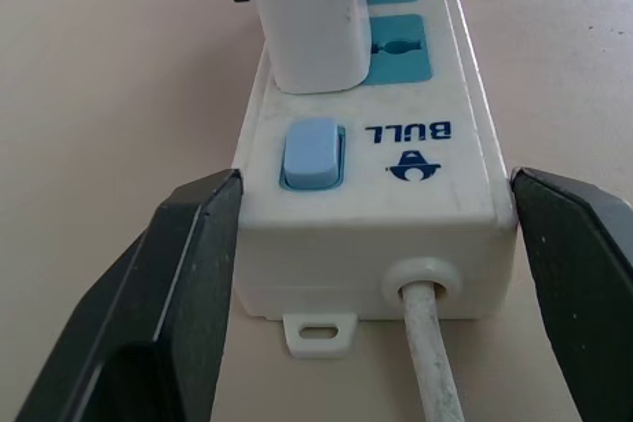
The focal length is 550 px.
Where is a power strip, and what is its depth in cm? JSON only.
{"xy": [414, 206], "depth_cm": 10.4}
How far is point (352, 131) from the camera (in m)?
0.12
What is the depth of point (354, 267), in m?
0.11
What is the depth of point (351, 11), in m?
0.12
